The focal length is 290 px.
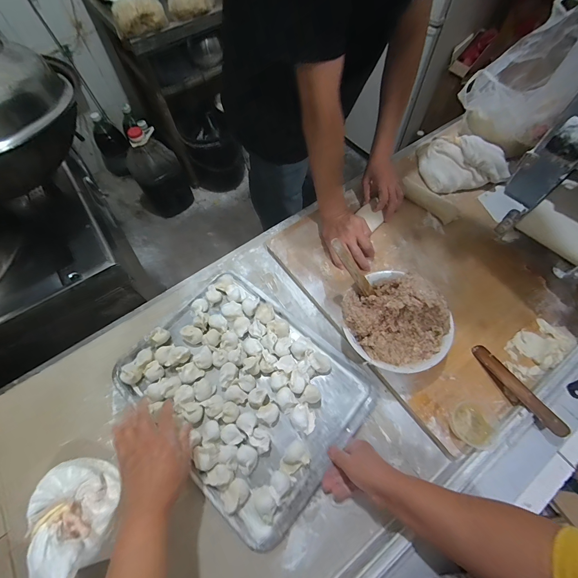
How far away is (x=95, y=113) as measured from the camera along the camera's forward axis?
5.495ft

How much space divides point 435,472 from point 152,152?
1.66 meters

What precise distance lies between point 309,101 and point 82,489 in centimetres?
66.9

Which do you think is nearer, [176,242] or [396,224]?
[396,224]

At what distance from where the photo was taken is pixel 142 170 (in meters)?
1.49

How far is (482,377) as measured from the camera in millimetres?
548

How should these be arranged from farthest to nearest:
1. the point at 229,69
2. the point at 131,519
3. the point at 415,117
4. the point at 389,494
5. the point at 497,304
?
the point at 415,117
the point at 229,69
the point at 497,304
the point at 389,494
the point at 131,519

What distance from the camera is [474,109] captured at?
0.78m

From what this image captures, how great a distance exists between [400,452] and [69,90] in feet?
3.36

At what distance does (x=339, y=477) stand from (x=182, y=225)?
1612 millimetres

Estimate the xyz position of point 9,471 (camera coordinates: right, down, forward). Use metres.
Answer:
(-0.495, 0.323, 0.518)

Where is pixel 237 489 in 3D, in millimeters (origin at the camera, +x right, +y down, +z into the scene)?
(-85, 329, 478)

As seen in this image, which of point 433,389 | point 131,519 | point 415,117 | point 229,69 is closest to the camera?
point 131,519

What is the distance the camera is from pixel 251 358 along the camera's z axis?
0.56m

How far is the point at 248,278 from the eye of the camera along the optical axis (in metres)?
0.69

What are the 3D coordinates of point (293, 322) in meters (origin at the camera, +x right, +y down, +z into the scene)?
(0.009, 0.070, 0.613)

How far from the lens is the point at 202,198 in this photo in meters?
1.83

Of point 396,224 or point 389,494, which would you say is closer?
point 389,494

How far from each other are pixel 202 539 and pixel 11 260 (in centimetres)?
78.6

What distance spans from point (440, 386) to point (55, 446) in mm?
712

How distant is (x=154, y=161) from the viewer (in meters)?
1.47

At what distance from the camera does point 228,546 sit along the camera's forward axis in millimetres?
456

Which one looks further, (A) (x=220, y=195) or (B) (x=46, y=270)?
(A) (x=220, y=195)
